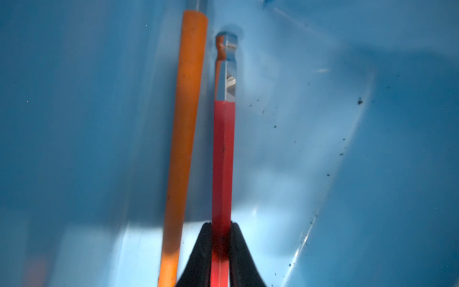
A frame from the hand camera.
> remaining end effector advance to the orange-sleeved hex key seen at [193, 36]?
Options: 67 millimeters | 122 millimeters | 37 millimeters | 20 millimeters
20 millimeters
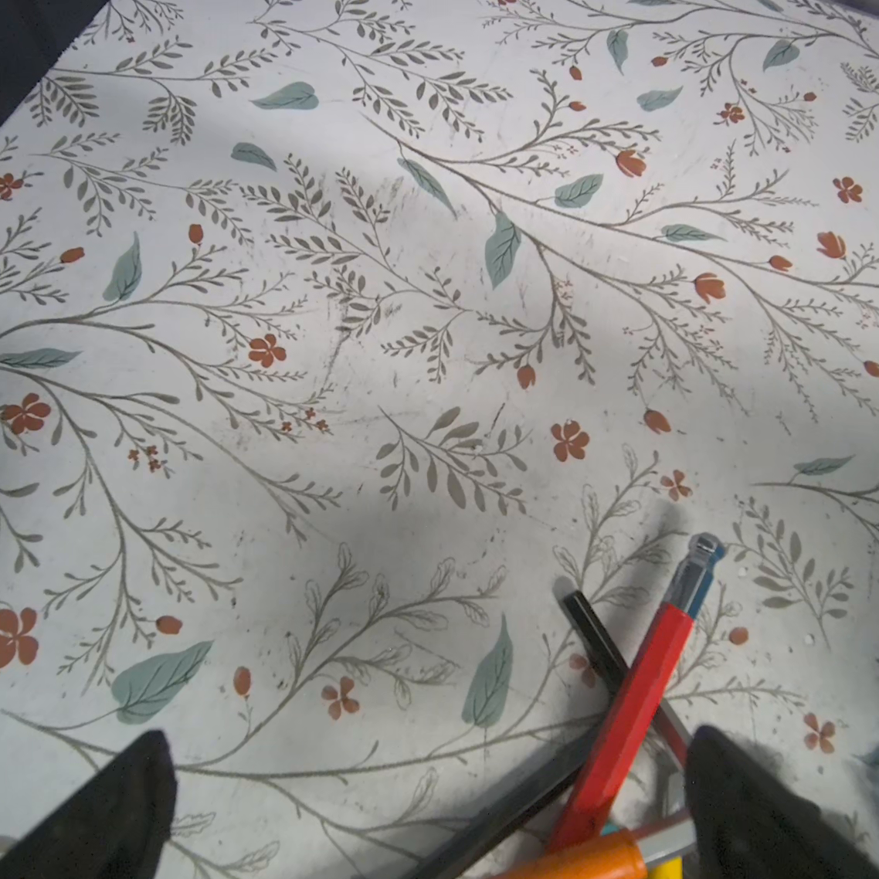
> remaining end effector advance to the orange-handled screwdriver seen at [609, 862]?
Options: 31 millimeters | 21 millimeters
21 millimeters
